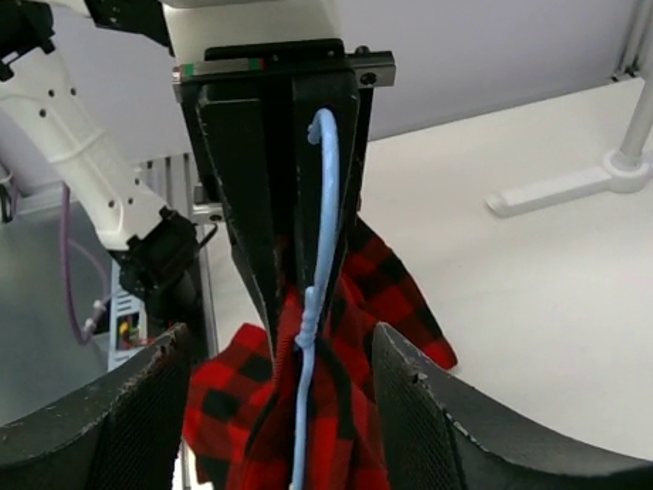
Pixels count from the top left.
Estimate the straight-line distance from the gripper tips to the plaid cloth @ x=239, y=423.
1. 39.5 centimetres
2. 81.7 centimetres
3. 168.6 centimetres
1.

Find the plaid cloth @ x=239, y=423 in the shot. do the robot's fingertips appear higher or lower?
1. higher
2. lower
1.

